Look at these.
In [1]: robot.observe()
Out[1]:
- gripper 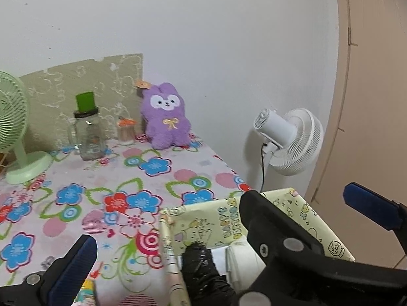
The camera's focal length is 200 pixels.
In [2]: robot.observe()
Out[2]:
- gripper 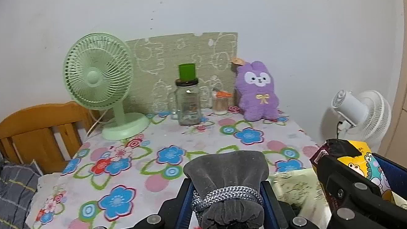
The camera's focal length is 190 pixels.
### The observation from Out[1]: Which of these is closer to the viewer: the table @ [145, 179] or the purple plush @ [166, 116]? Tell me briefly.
Looks like the table.

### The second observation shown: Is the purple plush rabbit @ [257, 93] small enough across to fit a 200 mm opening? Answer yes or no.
Yes.

